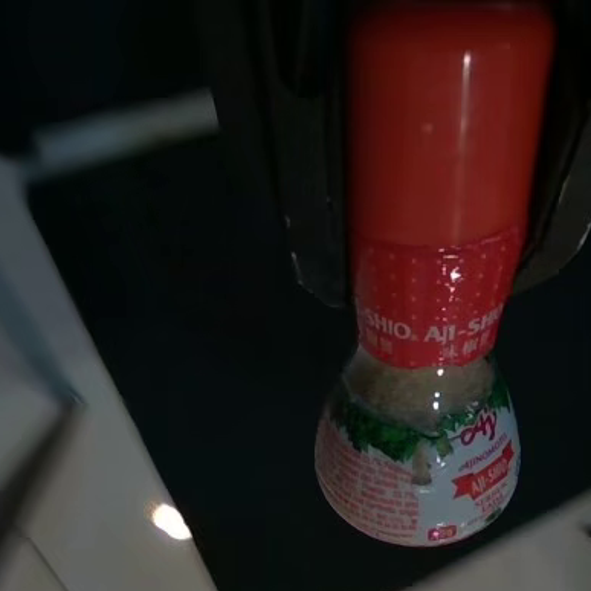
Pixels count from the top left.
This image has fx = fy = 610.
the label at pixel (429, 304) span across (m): 0.02
